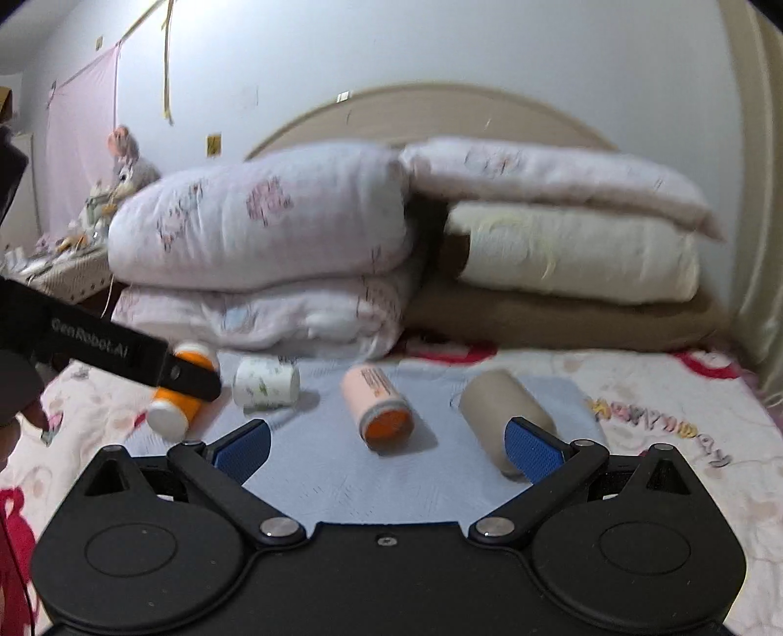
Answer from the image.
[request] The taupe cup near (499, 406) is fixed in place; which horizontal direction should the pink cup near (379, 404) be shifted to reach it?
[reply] right
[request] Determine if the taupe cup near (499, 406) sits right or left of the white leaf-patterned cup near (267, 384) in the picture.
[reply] right
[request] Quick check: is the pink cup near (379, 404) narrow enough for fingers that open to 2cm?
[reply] nope
